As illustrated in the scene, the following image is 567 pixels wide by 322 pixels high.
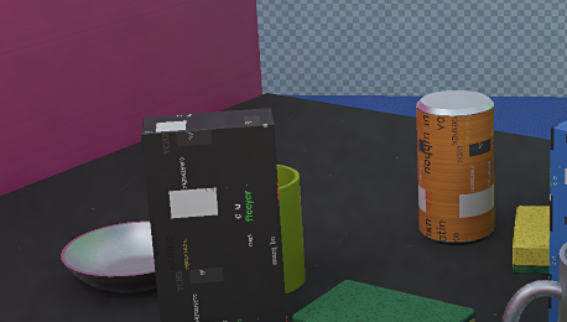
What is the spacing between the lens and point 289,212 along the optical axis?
0.966 meters

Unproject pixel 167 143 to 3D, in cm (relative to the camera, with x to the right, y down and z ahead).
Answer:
(-7.6, -1.2, 82.2)

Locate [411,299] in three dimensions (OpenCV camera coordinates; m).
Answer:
(0.093, 0.100, 0.886)

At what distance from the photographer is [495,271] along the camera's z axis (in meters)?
0.996

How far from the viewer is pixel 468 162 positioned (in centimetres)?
102.4

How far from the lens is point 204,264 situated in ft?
2.794

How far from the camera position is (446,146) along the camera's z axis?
1.021 meters

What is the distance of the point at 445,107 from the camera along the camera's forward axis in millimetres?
1021

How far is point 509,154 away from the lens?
1.270 meters

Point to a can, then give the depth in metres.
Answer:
(456,166), 1.025 metres

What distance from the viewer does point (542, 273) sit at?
984mm
